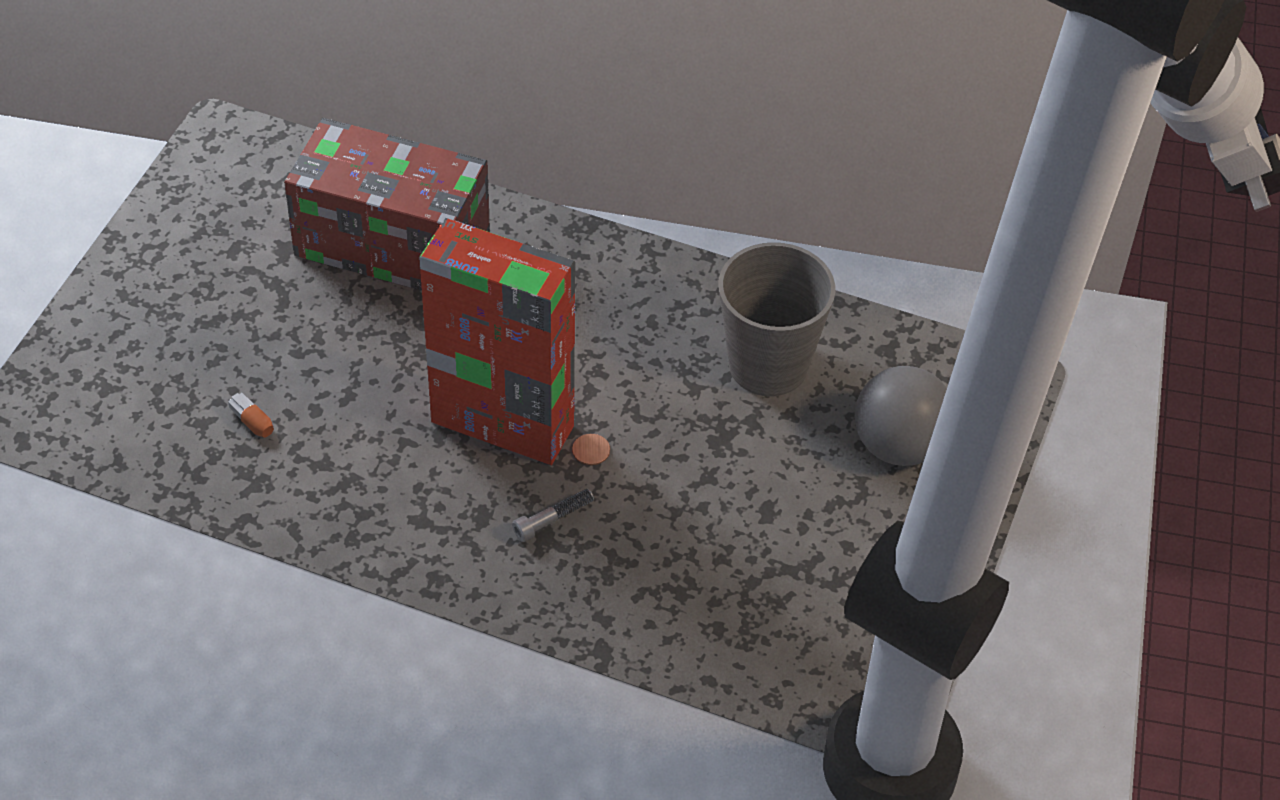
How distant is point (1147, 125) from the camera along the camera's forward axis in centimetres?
201.6

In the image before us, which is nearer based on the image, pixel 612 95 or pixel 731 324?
pixel 731 324

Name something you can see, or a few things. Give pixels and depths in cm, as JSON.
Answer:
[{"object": "coin", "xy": [591, 449], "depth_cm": 159.0}]

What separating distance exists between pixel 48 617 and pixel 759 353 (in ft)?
1.616

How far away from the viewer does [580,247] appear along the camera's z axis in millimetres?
1707

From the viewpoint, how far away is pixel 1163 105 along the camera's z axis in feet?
4.466

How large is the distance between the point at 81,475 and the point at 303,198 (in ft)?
0.805

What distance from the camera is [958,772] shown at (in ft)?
4.629

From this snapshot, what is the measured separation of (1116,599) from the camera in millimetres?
1529

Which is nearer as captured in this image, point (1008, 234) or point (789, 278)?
point (1008, 234)

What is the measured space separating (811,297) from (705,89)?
517mm

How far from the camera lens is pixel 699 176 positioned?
2169 mm

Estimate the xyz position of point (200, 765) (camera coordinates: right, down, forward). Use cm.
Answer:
(-26.7, 22.2, 143.6)

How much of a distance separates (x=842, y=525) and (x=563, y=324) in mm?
233

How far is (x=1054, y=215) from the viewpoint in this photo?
109.8cm

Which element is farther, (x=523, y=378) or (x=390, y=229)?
(x=390, y=229)

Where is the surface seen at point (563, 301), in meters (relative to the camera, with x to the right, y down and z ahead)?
(-0.048, -0.062, 1.478)

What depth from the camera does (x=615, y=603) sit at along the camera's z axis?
1.516m
